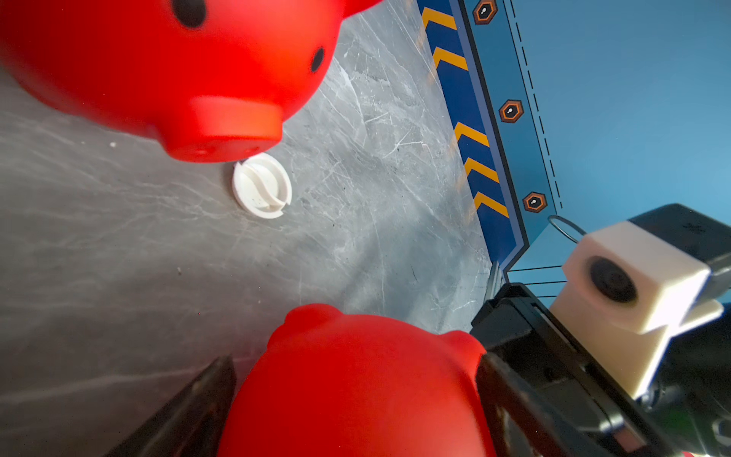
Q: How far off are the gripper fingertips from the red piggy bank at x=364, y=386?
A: 2.3 cm.
